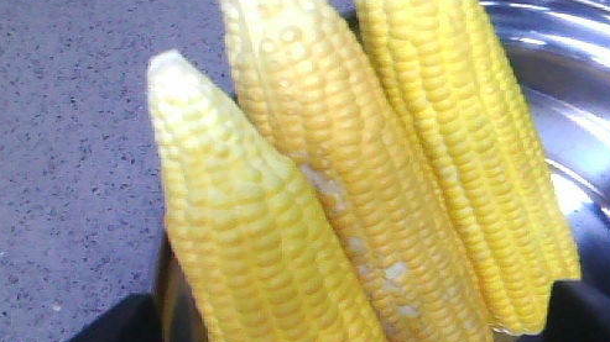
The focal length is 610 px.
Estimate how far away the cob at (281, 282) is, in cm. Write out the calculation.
Real size ≈ 4.2 cm
Opposite edges: (203, 320), (343, 253)
Apparent size = √((343 - 203)² + (320 - 253)²) = 155 px
Distance from the camera = focal length × real size / apparent size = 610 × 4.2 / 155 = 16.5 cm
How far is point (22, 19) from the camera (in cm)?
37.2
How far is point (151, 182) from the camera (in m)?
0.335
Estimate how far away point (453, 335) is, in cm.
21.2
